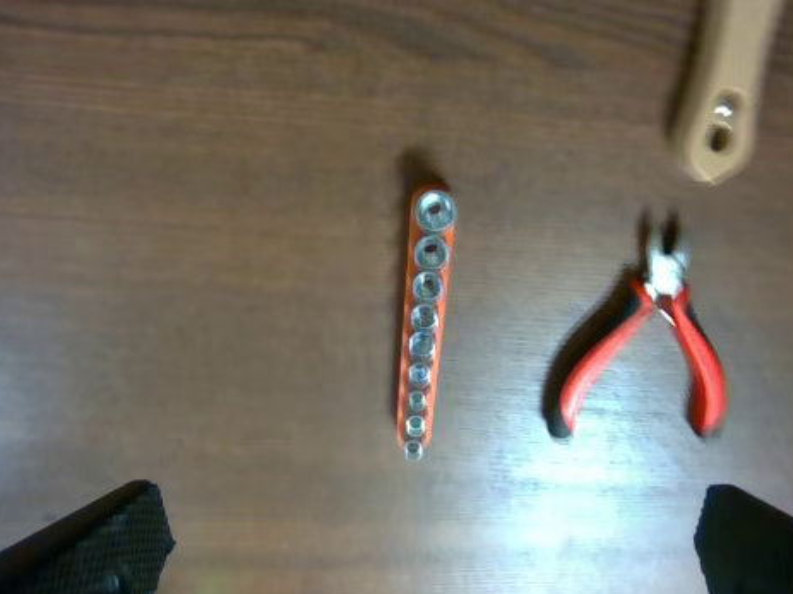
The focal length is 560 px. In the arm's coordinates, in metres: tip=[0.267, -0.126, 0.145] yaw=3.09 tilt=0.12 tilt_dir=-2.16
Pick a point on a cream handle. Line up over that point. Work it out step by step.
Cream handle: pixel (718, 112)
Spot straight below the gripper: (407, 281)
Gap right in the picture ≈ 0.119 m
Gap up in the picture ≈ 0.067 m
Picture right, in the arm's axes = (cos(yaw), sin(yaw)) = (cos(3.09), sin(3.09)) = (-0.999, 0.052)
Picture up, in the arm's axes = (-sin(yaw), cos(yaw)) = (-0.052, -0.999)
Move = gap right × picture right + gap up × picture up = 0.119 × (-0.999, 0.052) + 0.067 × (-0.052, -0.999) = (-0.122, -0.061) m
Target = tip + move = (0.267, -0.126) + (-0.122, -0.061) = (0.145, -0.187) m
Length of the move = √((-0.122)² + (-0.061)²) = 0.136 m
Lined up before the move (within 0.02 m)? 0.136 ≥ 0.02, so no
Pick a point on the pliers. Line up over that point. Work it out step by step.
Pliers: pixel (661, 291)
Spot straight below the gripper: (407, 281)
Gap right in the picture ≈ 0.110 m
Gap up in the picture ≈ -0.006 m
Picture right, in the arm's axes = (cos(yaw), sin(yaw)) = (cos(3.09), sin(3.09)) = (-0.999, 0.052)
Picture up, in the arm's axes = (-sin(yaw), cos(yaw)) = (-0.052, -0.999)
Move = gap right × picture right + gap up × picture up = 0.110 × (-0.999, 0.052) + (-0.006) × (-0.052, -0.999) = (-0.110, 0.012) m
Target = tip + move = (0.267, -0.126) + (-0.110, 0.012) = (0.157, -0.114) m
Length of the move = √((-0.110)² + 0.012²) = 0.111 m
Lined up before the move (within 0.02 m)? 0.111 ≥ 0.02, so no
